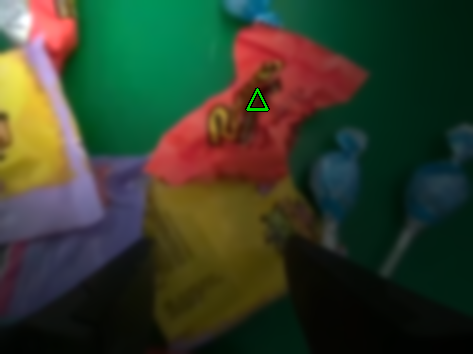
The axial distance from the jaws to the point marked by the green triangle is 0.044 metres.
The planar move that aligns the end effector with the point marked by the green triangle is 0.017 metres right and 0.043 metres up.
